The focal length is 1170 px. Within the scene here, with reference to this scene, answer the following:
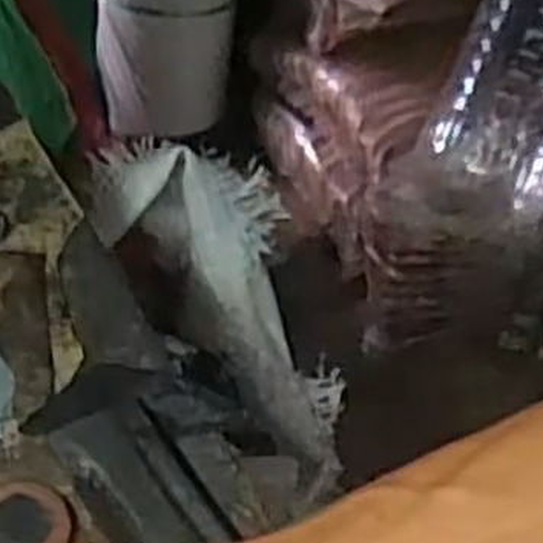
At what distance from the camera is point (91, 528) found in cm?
57.6

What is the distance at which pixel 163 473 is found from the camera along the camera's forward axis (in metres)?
0.585

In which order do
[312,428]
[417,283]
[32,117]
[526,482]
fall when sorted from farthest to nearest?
[417,283]
[312,428]
[32,117]
[526,482]

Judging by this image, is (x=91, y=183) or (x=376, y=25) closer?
(x=91, y=183)

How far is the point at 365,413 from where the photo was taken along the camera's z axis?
5.596 feet

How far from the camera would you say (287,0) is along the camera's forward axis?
2.073 metres

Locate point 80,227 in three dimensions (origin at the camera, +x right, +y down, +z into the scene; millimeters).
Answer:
(-123, -28, 753)

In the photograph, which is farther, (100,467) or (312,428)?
(312,428)

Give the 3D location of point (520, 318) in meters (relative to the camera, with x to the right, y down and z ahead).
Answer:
(0.357, 0.068, 1.730)

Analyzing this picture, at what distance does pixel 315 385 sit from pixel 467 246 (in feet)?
2.505

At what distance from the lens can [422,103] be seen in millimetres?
1803

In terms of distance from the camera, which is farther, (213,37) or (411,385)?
(213,37)

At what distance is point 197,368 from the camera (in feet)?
3.303

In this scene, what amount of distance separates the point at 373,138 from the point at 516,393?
0.441 meters

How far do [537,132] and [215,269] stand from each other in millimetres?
857

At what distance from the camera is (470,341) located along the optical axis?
5.675 ft

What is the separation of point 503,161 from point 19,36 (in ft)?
3.210

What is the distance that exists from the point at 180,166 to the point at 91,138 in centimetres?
7.9

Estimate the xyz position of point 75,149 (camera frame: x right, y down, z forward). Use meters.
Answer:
(-0.160, -0.100, 0.957)

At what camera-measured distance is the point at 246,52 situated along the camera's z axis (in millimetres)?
2101

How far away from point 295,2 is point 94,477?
159.1cm

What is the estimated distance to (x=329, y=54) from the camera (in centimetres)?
190.9

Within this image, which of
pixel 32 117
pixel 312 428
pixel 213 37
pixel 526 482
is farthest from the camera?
pixel 213 37
